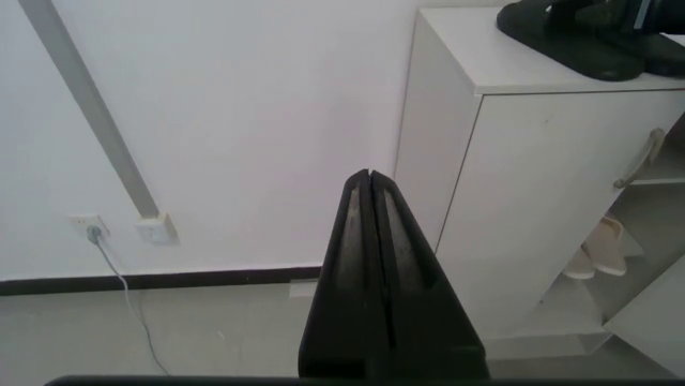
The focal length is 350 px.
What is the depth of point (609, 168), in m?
0.488
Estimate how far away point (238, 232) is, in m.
0.953
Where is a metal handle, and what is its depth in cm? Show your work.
Pixel: (657, 135)
Edges: (623, 187), (664, 131)
Size in pixels = sqrt((664 - 623)**2 + (187 - 131)**2) = 69 px
Real size ~ 9.3 cm
Depth = focal length * real size / size in pixels = 350 * 9.3 / 69 = 47.2 cm
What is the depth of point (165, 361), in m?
0.953
